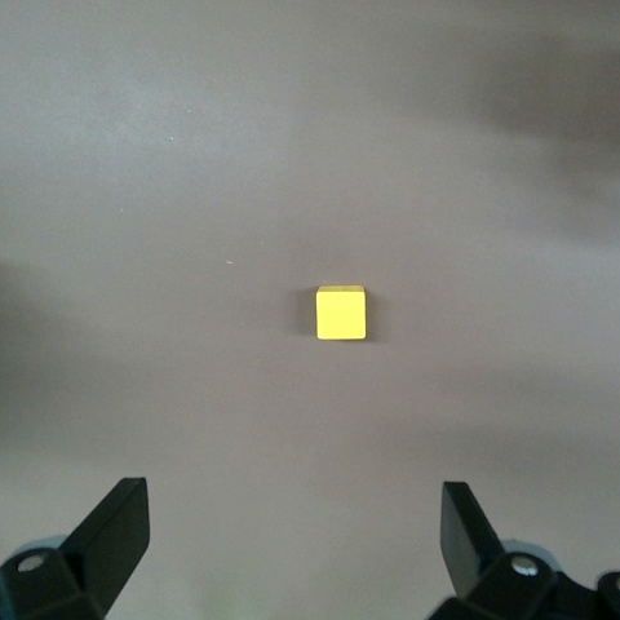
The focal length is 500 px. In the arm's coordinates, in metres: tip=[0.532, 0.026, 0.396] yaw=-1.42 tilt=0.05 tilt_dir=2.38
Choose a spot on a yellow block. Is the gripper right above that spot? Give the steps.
Yellow block: at (339, 304)
Going straight down, the gripper lands at: (332, 319)
Error right in the picture ≈ 0.007 m
Error up in the picture ≈ 0.016 m
Picture right, in the arm's axes = (cos(yaw), sin(yaw)) = (cos(-1.42), sin(-1.42)) = (0.150, -0.989)
Picture up, in the arm's axes = (-sin(yaw), cos(yaw)) = (0.989, 0.150)
Move = error right × picture right + error up × picture up = 0.007 × (0.150, -0.989) + 0.016 × (0.989, 0.150) = (0.017, -0.005) m
New position = tip + move = (0.532, 0.026) + (0.017, -0.005) = (0.549, 0.021) m
Length of the move = √(0.017² + (-0.005)²) = 0.018 m
Lined up (within 0.02 m)? 0.018 < 0.02, so yes
